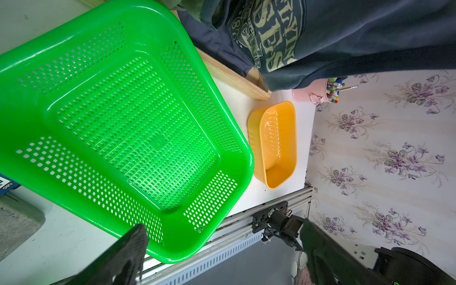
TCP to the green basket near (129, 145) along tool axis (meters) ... 0.21
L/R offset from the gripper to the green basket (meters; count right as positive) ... -0.18
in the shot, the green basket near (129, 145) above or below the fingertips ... above
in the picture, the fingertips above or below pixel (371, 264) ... above
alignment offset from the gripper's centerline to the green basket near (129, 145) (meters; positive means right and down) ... -0.18, 0.06
